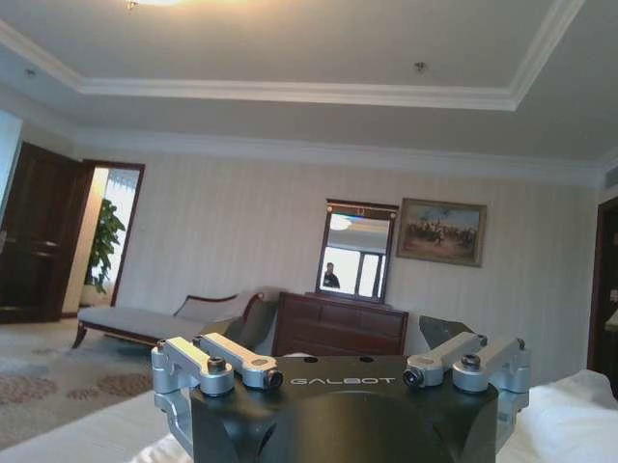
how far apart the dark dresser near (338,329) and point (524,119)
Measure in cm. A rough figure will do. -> 224 centimeters.
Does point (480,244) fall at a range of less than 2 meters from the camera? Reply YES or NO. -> NO.
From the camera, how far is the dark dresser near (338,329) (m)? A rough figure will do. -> 3.30 meters.
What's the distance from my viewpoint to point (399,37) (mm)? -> 2378 millimeters.
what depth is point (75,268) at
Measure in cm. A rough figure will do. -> 475 centimeters.
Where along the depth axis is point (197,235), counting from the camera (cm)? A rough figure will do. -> 423 centimeters.
